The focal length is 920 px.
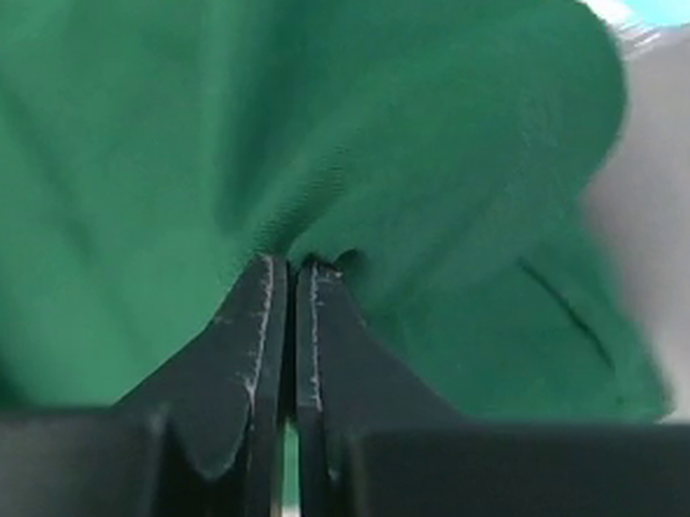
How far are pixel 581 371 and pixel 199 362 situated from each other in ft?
0.686

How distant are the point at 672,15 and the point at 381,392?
0.727 ft

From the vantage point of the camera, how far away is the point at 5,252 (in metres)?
0.301

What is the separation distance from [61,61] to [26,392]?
11.6 centimetres

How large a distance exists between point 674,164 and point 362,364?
21.9 centimetres

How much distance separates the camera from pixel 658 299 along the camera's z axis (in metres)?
0.307

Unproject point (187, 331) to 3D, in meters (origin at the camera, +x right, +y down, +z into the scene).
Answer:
(-0.053, 0.024, 0.309)

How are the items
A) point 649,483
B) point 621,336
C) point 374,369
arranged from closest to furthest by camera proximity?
1. point 649,483
2. point 374,369
3. point 621,336

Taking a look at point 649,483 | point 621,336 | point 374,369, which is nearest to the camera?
point 649,483

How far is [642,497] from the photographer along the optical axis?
35 millimetres

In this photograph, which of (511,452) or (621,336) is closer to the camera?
(511,452)

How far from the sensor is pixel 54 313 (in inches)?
12.09

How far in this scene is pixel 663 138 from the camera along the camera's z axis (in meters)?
0.287

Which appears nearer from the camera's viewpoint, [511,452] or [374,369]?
[511,452]

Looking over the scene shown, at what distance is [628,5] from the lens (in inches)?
10.73

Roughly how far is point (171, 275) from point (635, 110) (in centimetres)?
15.8

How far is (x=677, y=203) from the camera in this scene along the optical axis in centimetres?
29.5

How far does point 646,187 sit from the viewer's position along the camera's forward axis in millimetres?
293

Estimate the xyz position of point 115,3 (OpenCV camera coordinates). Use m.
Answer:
(-0.071, -0.078, 0.272)

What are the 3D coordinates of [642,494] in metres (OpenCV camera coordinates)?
(0.011, 0.009, 0.035)

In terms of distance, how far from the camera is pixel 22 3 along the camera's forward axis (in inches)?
10.77
